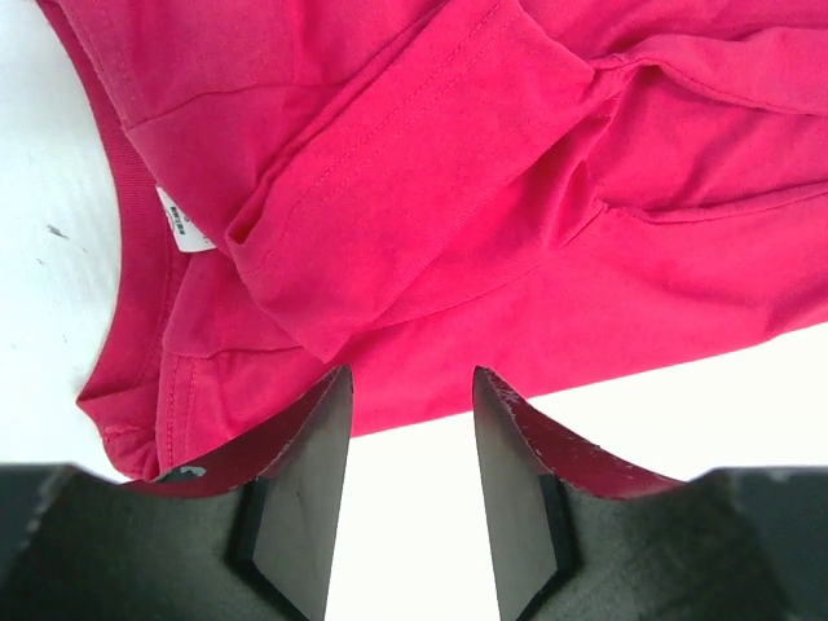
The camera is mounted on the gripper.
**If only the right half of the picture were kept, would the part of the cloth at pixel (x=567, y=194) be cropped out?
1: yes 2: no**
2

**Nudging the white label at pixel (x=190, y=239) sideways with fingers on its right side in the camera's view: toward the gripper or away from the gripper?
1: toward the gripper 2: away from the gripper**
2

